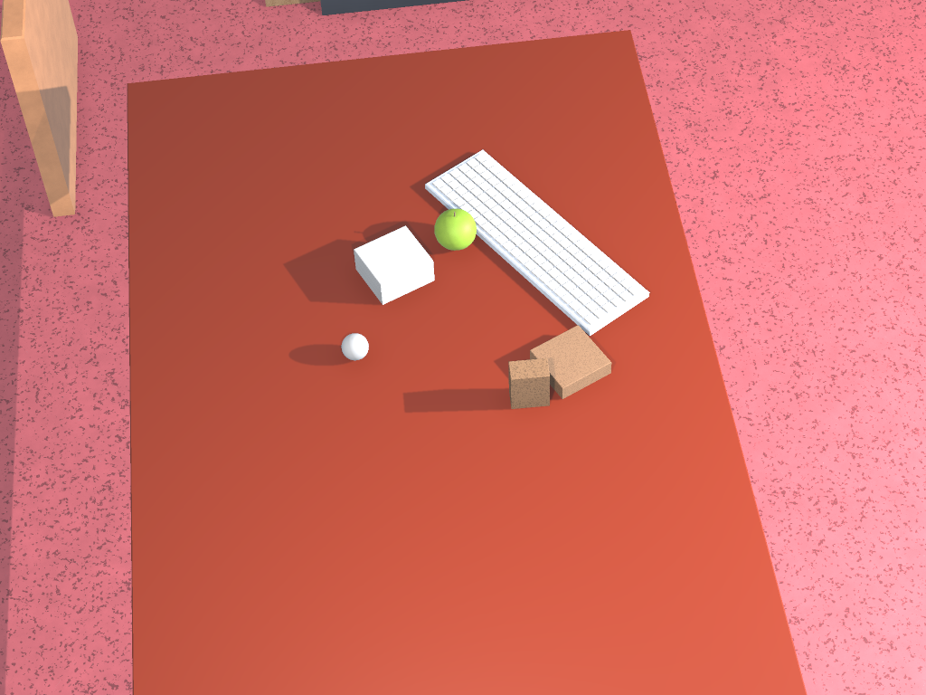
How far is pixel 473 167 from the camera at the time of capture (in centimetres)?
321.8

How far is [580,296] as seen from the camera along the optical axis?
3.027m

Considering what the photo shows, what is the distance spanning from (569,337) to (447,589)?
487 millimetres

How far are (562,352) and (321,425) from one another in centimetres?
39.9

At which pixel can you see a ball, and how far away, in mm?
(354, 347), 2943 mm

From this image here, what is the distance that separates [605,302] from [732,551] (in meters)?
0.501

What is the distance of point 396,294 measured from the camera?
304.7cm

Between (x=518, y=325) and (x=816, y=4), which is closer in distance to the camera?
(x=518, y=325)

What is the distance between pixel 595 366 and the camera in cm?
291.5

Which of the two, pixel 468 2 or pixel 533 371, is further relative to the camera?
pixel 468 2

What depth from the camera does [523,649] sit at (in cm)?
263.7

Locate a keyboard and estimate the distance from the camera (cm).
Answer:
(539, 242), 310.3 cm

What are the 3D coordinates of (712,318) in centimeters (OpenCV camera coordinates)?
(55.9, -6.4, 413.3)

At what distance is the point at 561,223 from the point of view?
10.255ft

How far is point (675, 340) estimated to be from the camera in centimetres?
298.0

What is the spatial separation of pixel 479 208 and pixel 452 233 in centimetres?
10.7

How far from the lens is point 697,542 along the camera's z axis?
2.739 meters

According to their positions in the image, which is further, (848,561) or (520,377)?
(848,561)

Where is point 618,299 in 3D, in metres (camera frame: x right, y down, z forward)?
(0.255, -0.078, 3.015)
